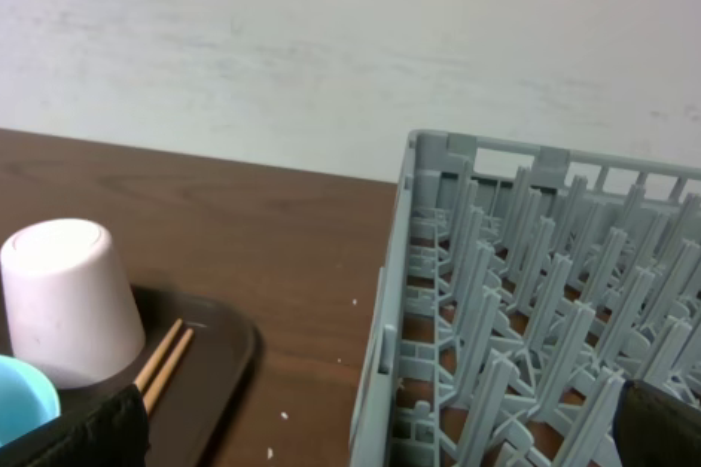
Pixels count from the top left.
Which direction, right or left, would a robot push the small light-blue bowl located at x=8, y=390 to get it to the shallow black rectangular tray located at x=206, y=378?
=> right
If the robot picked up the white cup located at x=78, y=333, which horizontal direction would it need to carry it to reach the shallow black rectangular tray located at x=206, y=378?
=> right
